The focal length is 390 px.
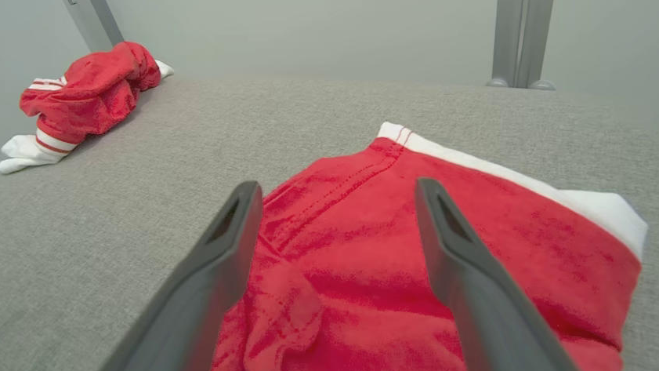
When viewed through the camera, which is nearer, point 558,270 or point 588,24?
point 558,270

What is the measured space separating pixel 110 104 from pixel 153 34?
0.662m

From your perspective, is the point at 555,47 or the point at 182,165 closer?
the point at 182,165

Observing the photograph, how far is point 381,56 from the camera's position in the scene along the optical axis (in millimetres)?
716

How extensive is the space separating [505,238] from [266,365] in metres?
0.100

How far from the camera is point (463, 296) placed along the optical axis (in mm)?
77

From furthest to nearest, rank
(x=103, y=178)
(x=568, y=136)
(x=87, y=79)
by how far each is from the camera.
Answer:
(x=87, y=79)
(x=103, y=178)
(x=568, y=136)

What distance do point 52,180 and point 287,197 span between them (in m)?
0.303

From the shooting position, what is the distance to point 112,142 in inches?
15.60

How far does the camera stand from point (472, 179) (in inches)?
6.66

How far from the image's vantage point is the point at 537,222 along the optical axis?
152mm

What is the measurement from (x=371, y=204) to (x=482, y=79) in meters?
0.575

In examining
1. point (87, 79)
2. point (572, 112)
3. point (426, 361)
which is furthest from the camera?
point (87, 79)

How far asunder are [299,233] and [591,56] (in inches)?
23.72

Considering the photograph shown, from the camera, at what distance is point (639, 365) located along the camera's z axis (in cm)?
15.7

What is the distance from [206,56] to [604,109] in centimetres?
85.4

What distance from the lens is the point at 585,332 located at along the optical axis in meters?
0.146

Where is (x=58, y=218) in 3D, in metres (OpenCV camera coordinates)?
(-0.221, 0.027, 0.308)

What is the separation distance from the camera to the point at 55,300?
0.244 metres

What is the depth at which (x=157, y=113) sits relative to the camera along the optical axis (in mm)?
439

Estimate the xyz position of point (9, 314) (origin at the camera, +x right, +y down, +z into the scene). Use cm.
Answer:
(-20.7, 8.4, 24.4)

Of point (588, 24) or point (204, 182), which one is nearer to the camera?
point (204, 182)

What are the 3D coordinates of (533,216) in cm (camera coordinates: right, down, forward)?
(8.0, 1.2, 15.3)
